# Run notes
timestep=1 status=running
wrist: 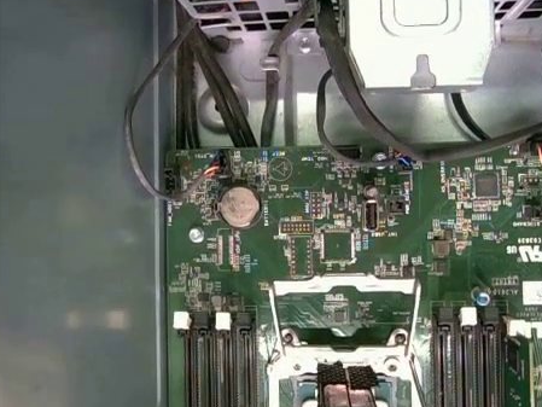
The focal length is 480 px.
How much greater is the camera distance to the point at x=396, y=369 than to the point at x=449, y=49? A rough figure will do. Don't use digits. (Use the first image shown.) Eight centimetres
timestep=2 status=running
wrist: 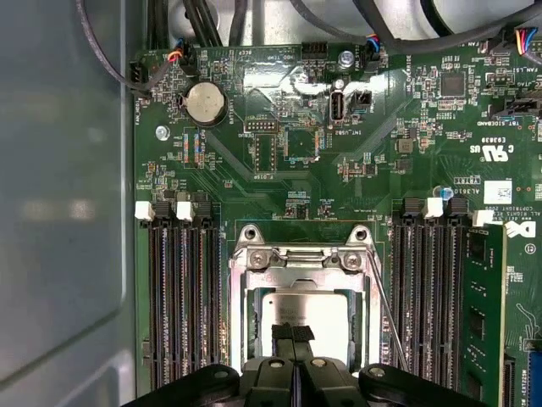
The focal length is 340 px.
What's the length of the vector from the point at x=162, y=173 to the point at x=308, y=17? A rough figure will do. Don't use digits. Ten centimetres
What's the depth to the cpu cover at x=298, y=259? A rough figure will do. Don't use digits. Seventeen centimetres
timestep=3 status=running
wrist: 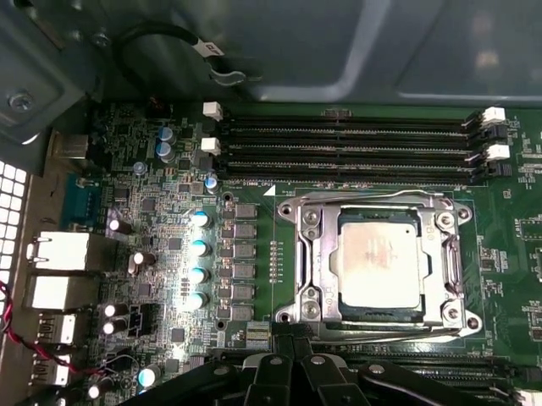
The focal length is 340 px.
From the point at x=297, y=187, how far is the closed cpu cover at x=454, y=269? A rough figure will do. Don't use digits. Nine centimetres
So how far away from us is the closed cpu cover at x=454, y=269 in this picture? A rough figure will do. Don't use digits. Seventeen centimetres
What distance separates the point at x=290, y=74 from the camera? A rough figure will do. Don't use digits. Eighteen centimetres
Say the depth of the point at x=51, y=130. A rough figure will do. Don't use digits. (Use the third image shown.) Sixteen centimetres
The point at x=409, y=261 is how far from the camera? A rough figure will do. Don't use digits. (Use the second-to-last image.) Sixteen centimetres
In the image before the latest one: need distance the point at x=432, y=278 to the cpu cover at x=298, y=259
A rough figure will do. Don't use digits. Seven centimetres
